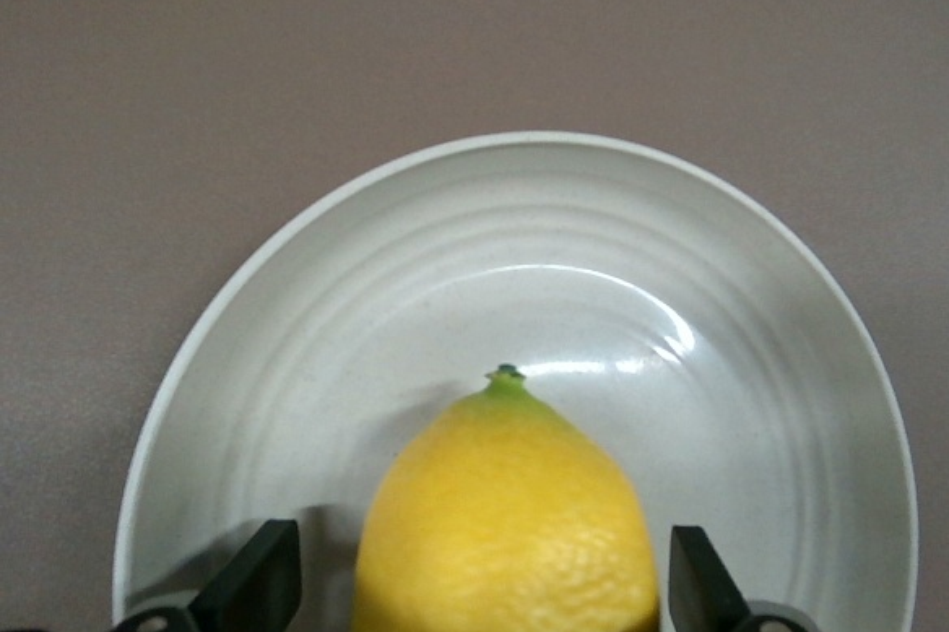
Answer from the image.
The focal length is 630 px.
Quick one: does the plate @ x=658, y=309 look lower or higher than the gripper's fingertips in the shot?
higher
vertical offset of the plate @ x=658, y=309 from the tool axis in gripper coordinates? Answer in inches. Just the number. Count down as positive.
-2.5
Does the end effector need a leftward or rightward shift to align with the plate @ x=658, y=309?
right
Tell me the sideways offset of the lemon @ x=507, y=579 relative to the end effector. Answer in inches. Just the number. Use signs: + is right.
0.3
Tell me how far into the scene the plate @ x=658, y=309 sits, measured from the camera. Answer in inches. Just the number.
7.0
